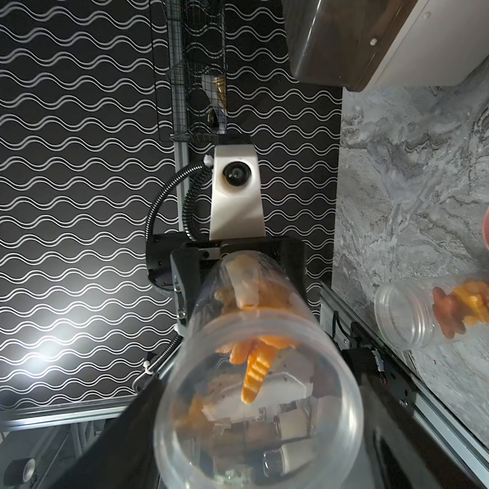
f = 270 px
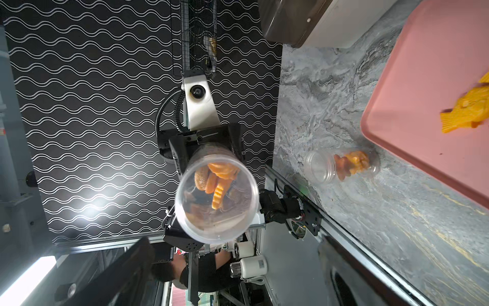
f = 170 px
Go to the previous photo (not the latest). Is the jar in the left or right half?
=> right
